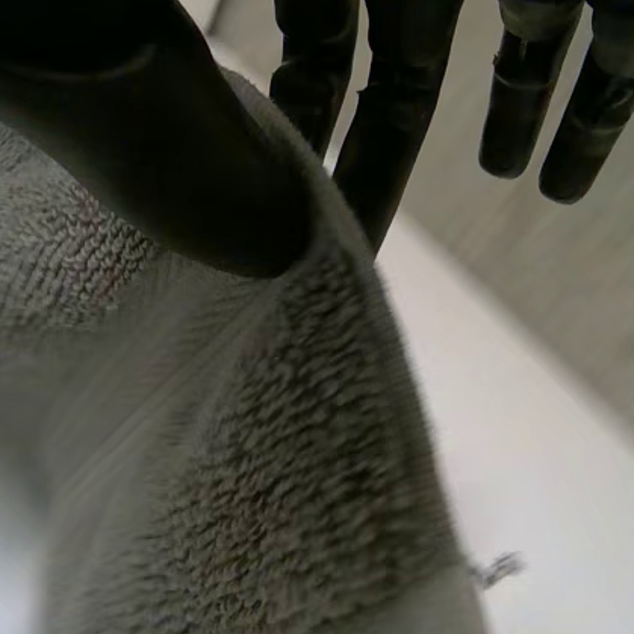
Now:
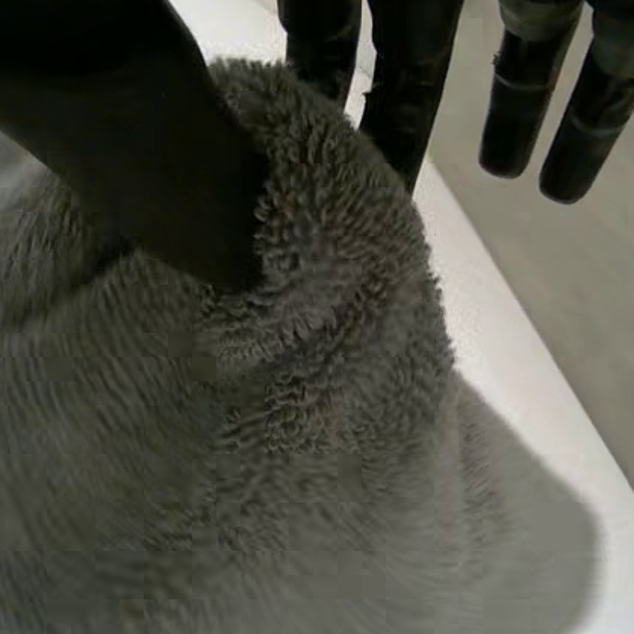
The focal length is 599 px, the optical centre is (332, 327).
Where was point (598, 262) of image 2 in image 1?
[441, 148]
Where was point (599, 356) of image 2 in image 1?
[465, 233]
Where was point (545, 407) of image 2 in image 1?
[424, 293]
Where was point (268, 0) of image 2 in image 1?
out of view
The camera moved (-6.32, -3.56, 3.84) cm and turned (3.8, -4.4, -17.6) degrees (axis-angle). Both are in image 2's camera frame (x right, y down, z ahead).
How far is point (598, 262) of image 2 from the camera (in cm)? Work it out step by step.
Match in image 1: (441, 148)
Lens distortion: small
With the camera's turn undone = (441, 148) rotated by (-3.8, 4.4, 17.6) degrees = (530, 235)
Parallax in x = 530 - 598 = -68 px
Pixels from centre = 530 - 332 = 198 px
Depth = (focal length * move right - pixels from centre * move ahead) / parallax = (599 * (-6.32) - 198 * 3.84) / (-68) = (-3785.68 - 760.32) / (-68) = -4546 / (-68) = 66.9 cm
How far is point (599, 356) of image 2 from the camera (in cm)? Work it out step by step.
Match in image 1: (465, 233)
Lens distortion: small
With the camera's turn undone = (465, 233) rotated by (-3.8, 4.4, 17.6) degrees = (529, 323)
Parallax in x = 529 - 599 = -70 px
Pixels from centre = 529 - 332 = 197 px
Depth = (focal length * move right - pixels from centre * move ahead) / parallax = (599 * (-6.32) - 197 * 3.84) / (-70) = (-3785.68 - 756.48) / (-70) = -4542.16 / (-70) = 64.9 cm
